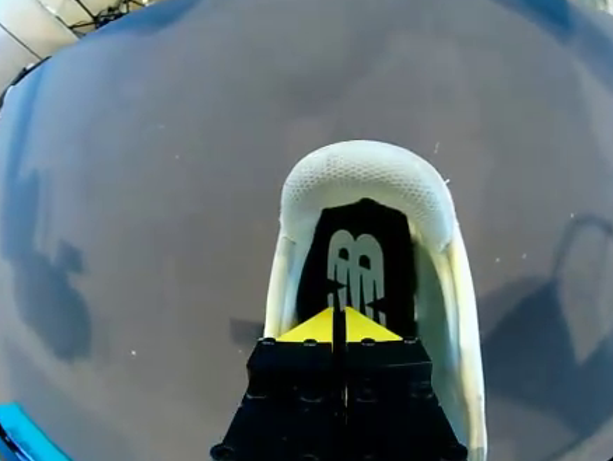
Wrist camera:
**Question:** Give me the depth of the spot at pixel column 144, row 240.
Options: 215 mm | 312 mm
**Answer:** 215 mm

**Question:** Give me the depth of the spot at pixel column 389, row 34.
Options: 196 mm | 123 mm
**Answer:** 196 mm

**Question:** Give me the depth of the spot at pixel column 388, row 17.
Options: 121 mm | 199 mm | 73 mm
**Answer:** 199 mm

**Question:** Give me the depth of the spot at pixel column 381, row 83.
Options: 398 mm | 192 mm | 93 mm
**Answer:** 192 mm

